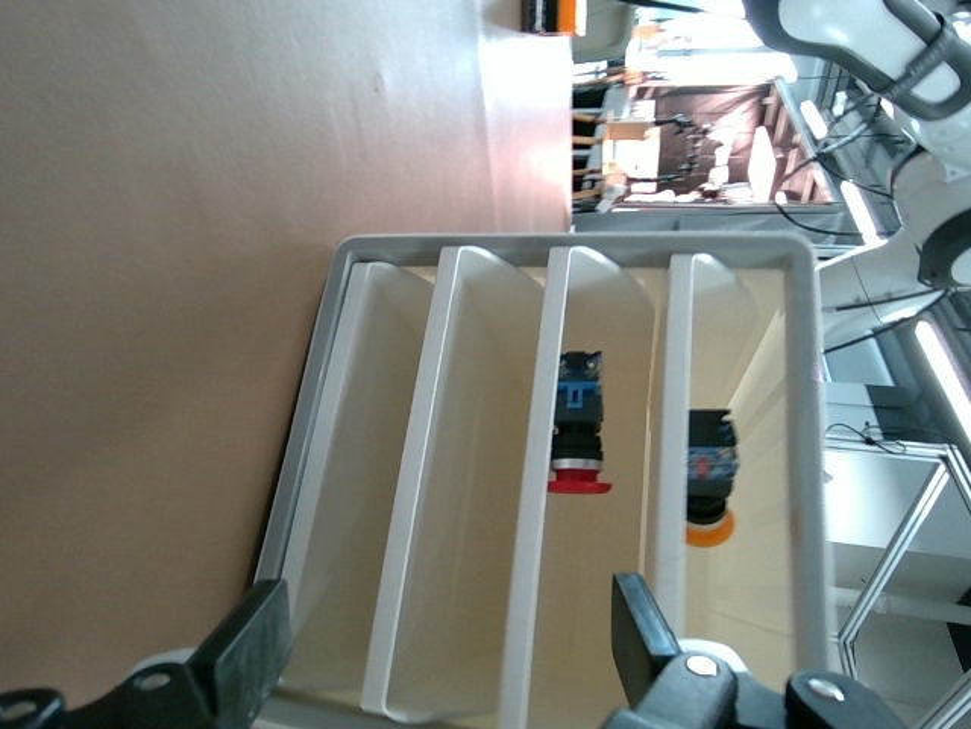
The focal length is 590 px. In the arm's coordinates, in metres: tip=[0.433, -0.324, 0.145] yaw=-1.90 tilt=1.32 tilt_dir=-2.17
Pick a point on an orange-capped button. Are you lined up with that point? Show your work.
Orange-capped button: at (707, 479)
Spot straight below the gripper: (38, 522)
Offset right in the image ≈ 0.160 m
Offset up in the image ≈ -0.044 m (as if seen from straight overhead; perspective puts the point's pixel above the landing spot)
Image right, in the arm's axes = (cos(yaw), sin(yaw)) = (cos(-1.90), sin(-1.90)) = (-0.323, -0.946)
Image up, in the arm's axes = (-sin(yaw), cos(yaw)) = (0.946, -0.323)
Move = offset right * image right + offset up * image up = 0.160 * (-0.323, -0.946) + (-0.044) * (0.946, -0.323) = (-0.093, -0.137) m
Goal = tip + move = (0.433, -0.324) + (-0.093, -0.137) = (0.340, -0.461) m
Distance to move = sqrt((-0.093)^2 + (-0.137)^2) = 0.166 m
Lined up (within 0.02 m)? 0.166 >= 0.02, so no
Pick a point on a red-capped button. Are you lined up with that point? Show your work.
Red-capped button: at (580, 435)
Spot straight below the gripper: (38, 522)
Offset right in the image ≈ 0.168 m
Offset up in the image ≈ -0.029 m (as if seen from straight overhead; perspective puts the point's pixel above the landing spot)
Image right, in the arm's axes = (cos(yaw), sin(yaw)) = (cos(-1.90), sin(-1.90)) = (-0.323, -0.946)
Image up, in the arm's axes = (-sin(yaw), cos(yaw)) = (0.946, -0.323)
Move = offset right * image right + offset up * image up = 0.168 * (-0.323, -0.946) + (-0.029) * (0.946, -0.323) = (-0.082, -0.150) m
Goal = tip + move = (0.433, -0.324) + (-0.082, -0.150) = (0.351, -0.474) m
Distance to move = sqrt((-0.082)^2 + (-0.150)^2) = 0.171 m
Lined up (within 0.02 m)? 0.171 >= 0.02, so no
